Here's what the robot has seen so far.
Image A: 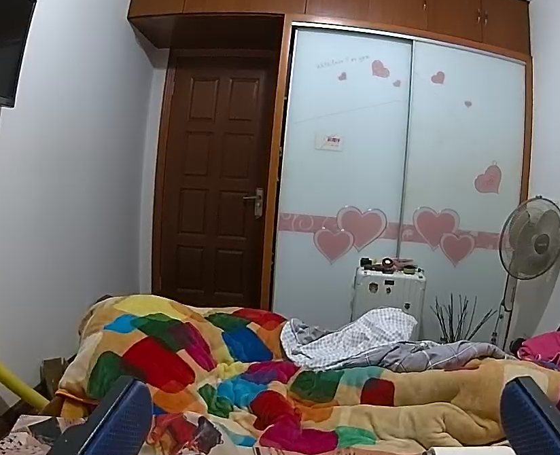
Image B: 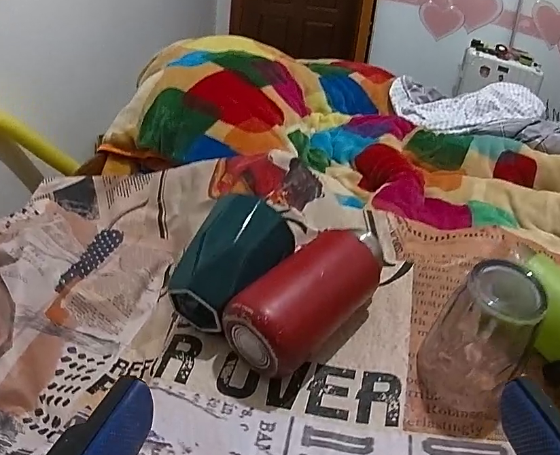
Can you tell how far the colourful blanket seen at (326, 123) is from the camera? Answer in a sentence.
The image puts the colourful blanket seen at (326, 123) at a depth of 0.88 m.
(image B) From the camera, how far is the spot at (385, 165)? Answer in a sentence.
The depth of the spot at (385, 165) is 0.66 m.
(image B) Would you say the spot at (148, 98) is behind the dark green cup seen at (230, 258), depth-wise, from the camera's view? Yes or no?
Yes.
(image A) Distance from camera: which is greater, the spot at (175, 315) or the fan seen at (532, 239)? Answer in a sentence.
For the spot at (175, 315) versus the fan seen at (532, 239), the deeper object is the fan seen at (532, 239).
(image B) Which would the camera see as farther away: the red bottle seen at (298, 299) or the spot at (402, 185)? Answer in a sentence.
Of the red bottle seen at (298, 299) and the spot at (402, 185), the one with the larger depth is the spot at (402, 185).
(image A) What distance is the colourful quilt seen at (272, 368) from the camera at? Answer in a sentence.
The distance from the camera to the colourful quilt seen at (272, 368) is 1.07 m.
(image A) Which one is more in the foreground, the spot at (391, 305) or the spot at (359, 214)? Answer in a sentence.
For the spot at (391, 305) versus the spot at (359, 214), closer to the camera is the spot at (391, 305).
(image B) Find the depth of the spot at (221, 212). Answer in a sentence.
From the lens, the spot at (221, 212) is about 0.30 m away.
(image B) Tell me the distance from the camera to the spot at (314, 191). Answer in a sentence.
The spot at (314, 191) lies at roughly 0.52 m from the camera.
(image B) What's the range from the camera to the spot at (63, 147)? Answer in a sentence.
The camera sees the spot at (63, 147) at a depth of 1.43 m.
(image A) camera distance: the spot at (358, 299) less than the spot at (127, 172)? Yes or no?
Yes.
